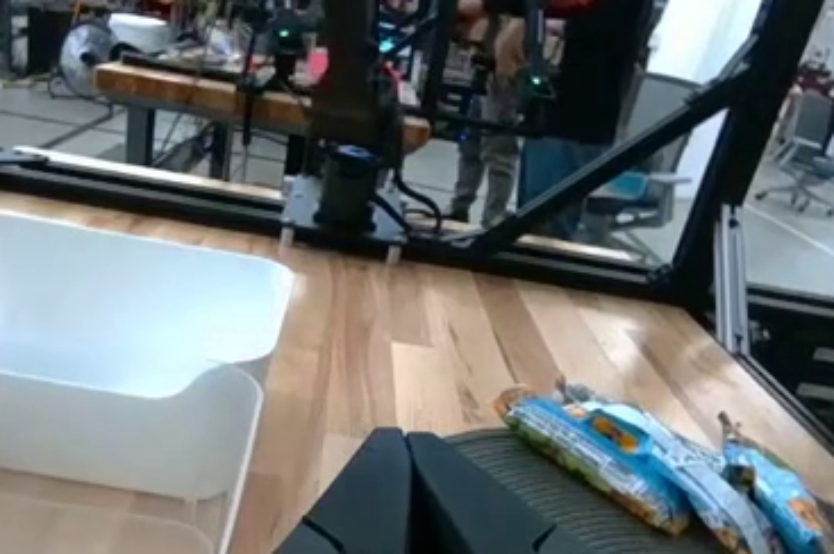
The fingertips would come level with the white bin at (x=87, y=323) after a forward move of 33 cm.
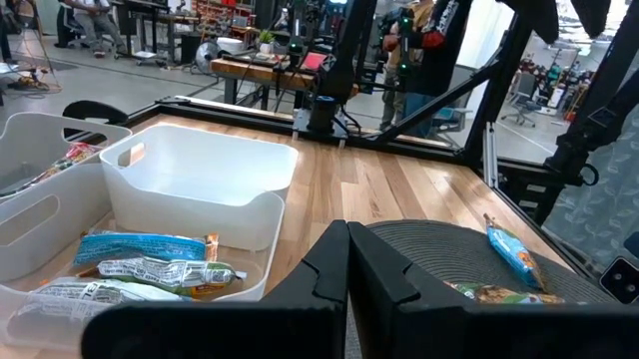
The fingertips would come level with the blue wrapper at (x=105, y=245) after a forward move of 15 cm.
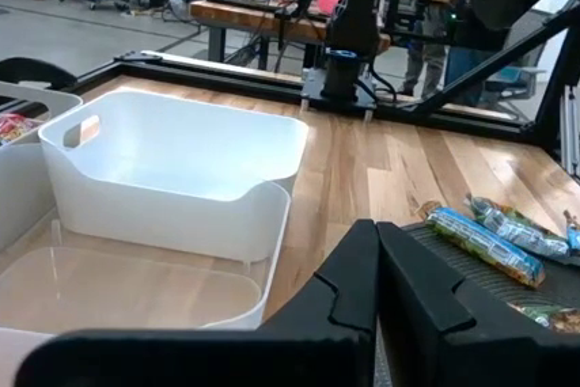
The fingertips would come level with the white bin at (x=182, y=162) after a forward move of 33 cm.
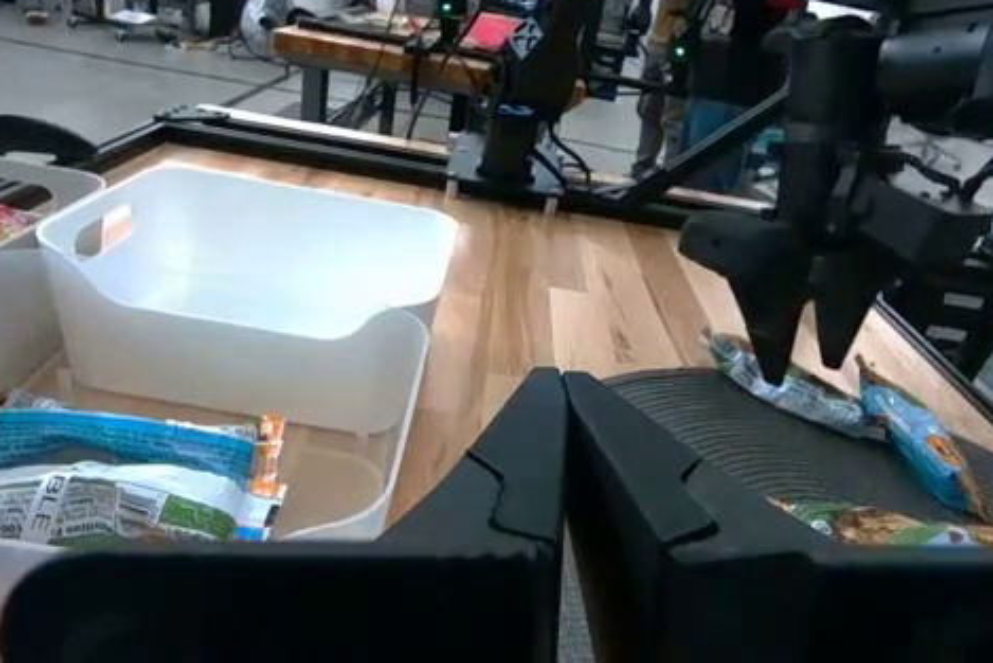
The fingertips would come level with the blue wrapper at (x=919, y=439) after a forward move of 24 cm.
